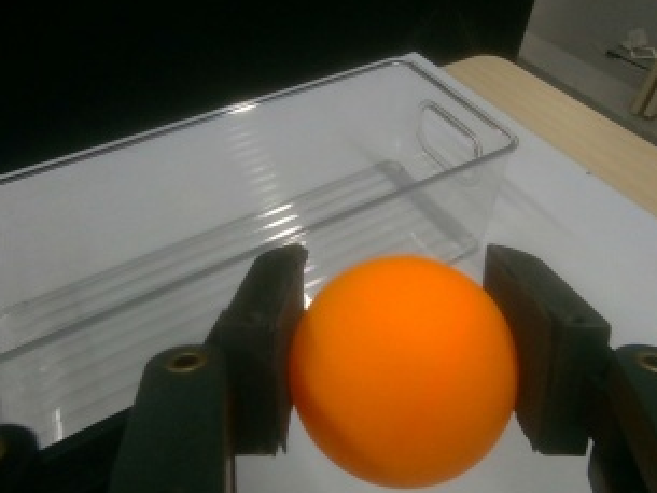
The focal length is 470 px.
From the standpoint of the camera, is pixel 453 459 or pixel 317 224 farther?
pixel 317 224

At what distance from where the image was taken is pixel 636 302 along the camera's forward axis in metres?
0.24

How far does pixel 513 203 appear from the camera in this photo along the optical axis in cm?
29.1

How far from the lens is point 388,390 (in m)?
0.07

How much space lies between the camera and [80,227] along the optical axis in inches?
9.53

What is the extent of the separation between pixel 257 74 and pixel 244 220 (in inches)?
38.92

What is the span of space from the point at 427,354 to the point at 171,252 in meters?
0.22

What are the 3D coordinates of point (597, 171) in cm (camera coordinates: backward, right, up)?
(-33.5, 19.9, 5.6)

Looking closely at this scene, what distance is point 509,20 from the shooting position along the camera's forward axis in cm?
119.9

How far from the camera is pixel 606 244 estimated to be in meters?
0.27

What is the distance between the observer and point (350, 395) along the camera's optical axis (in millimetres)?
75

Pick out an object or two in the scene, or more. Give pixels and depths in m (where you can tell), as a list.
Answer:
- orange ball [403, 369]: 0.073 m
- clear plastic bin [164, 227]

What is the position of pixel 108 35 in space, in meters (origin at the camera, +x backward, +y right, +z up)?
(-0.960, -0.439, 0.424)

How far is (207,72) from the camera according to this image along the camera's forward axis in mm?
1110

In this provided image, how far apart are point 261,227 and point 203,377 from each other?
8.64 inches

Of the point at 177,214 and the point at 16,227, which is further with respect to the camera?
the point at 177,214

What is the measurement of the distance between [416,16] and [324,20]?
30.5cm

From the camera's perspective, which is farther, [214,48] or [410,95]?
[214,48]
